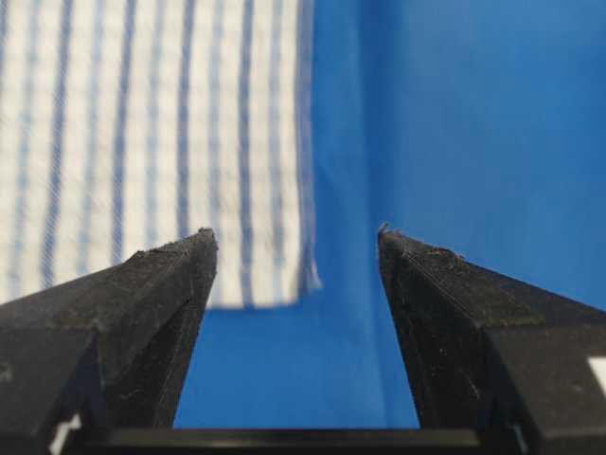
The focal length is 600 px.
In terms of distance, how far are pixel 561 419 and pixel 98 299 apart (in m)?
0.07

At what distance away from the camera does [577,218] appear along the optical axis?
273 millimetres

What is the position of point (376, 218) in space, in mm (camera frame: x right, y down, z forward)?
(36, -2, 257)

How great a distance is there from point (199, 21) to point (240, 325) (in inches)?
4.98

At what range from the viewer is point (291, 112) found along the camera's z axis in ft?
0.83

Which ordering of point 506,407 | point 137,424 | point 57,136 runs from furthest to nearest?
1. point 57,136
2. point 137,424
3. point 506,407

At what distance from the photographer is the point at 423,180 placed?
0.26 meters

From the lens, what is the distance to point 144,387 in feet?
0.42

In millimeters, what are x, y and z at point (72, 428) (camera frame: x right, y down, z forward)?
(-31, 29, 85)

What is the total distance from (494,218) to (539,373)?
190 mm

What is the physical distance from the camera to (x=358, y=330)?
24.7 cm

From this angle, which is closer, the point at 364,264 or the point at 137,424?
the point at 137,424

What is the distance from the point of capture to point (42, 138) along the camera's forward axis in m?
0.23

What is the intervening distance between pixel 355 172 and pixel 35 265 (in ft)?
0.44

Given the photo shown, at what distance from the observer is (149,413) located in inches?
4.87

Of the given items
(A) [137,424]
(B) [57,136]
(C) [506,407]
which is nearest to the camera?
(C) [506,407]

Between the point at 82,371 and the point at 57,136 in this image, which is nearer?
the point at 82,371

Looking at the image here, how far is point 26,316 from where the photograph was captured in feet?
0.32

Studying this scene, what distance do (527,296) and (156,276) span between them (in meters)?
0.07

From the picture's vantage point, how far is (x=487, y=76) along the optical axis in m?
0.27

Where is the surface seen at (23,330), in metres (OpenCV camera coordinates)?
(-0.041, 0.016, 0.093)

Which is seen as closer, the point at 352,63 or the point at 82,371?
the point at 82,371

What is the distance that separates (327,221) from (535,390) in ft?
0.56
